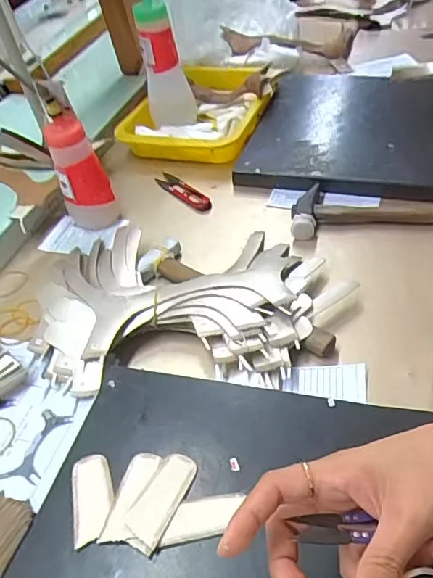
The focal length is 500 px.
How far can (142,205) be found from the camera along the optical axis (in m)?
0.716

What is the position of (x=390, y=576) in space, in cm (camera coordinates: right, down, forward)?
(8.2, 13.6, 21.7)

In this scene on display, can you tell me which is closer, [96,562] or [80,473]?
[96,562]

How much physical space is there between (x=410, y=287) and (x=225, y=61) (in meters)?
0.565

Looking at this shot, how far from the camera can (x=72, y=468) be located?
0.411 metres

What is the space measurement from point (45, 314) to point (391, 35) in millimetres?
860

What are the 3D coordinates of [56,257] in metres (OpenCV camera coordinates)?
(-0.193, -0.035, 0.647)

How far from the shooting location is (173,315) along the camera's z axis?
1.671ft

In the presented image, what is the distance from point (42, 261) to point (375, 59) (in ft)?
2.268

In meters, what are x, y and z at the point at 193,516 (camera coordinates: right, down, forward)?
(-0.018, 0.170, 0.361)

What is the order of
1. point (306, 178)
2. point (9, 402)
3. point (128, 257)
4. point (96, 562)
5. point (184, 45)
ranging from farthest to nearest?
1. point (184, 45)
2. point (306, 178)
3. point (128, 257)
4. point (9, 402)
5. point (96, 562)

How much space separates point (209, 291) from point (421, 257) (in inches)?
10.10

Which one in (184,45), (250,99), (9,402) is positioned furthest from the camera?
(184,45)

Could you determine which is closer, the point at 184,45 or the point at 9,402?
the point at 9,402

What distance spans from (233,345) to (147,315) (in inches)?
4.05

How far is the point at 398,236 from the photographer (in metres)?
0.596

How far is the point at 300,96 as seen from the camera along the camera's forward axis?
82.5cm

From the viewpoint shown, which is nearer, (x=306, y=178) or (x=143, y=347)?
(x=143, y=347)

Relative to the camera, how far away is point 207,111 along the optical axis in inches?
33.23

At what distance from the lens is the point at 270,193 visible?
0.684 metres

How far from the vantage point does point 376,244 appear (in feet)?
1.935

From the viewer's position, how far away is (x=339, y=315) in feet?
1.688

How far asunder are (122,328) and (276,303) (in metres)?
0.155
